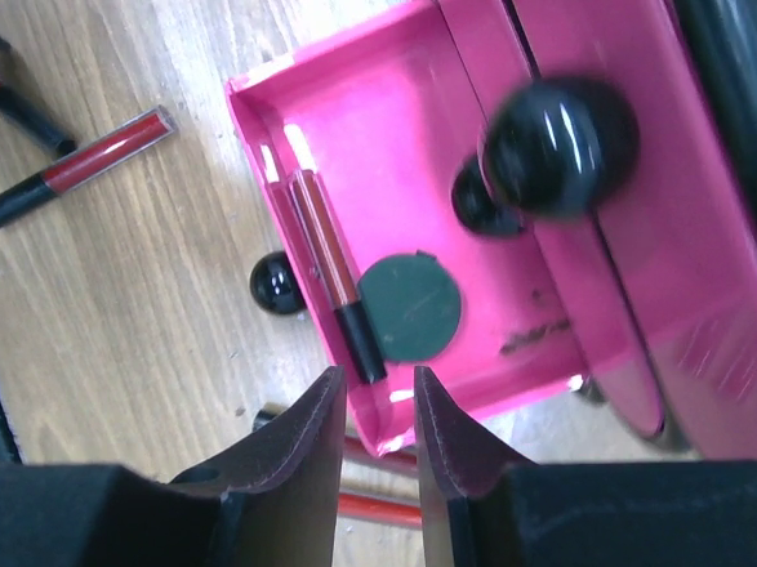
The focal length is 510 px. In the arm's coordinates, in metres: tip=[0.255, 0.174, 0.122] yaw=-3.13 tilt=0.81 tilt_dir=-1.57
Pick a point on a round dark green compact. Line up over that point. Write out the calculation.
Round dark green compact: at (412, 297)
Going straight down, the gripper lands at: (384, 341)
Error right in the picture ≈ 0.012 m
Error up in the picture ≈ 0.021 m
Picture right, in the arm's axes = (cos(yaw), sin(yaw)) = (cos(-3.13), sin(-3.13)) = (-1.000, -0.012)
Picture up, in the arm's axes = (-sin(yaw), cos(yaw)) = (0.012, -1.000)
Move = error right × picture right + error up × picture up = 0.012 × (-1.000, -0.012) + 0.021 × (0.012, -1.000) = (-0.012, -0.021) m
Goal = tip + move = (0.255, 0.174) + (-0.012, -0.021) = (0.243, 0.153) m
Length of the move = √((-0.012)² + (-0.021)²) = 0.024 m
Already lined up (within 0.02 m)? 0.024 ≥ 0.02, so no
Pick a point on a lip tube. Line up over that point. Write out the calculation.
Lip tube: at (154, 125)
Going straight down, the gripper lands at: (384, 341)
Error right in the picture ≈ -0.109 m
Error up in the picture ≈ 0.104 m
Picture right, in the arm's axes = (cos(yaw), sin(yaw)) = (cos(-3.13), sin(-3.13)) = (-1.000, -0.012)
Picture up, in the arm's axes = (-sin(yaw), cos(yaw)) = (0.012, -1.000)
Move = error right × picture right + error up × picture up = -0.109 × (-1.000, -0.012) + 0.104 × (0.012, -1.000) = (0.110, -0.103) m
Goal = tip + move = (0.255, 0.174) + (0.110, -0.103) = (0.365, 0.071) m
Length of the move = √(0.110² + (-0.103)²) = 0.151 m
Already lined up (within 0.02 m)? 0.151 ≥ 0.02, so no
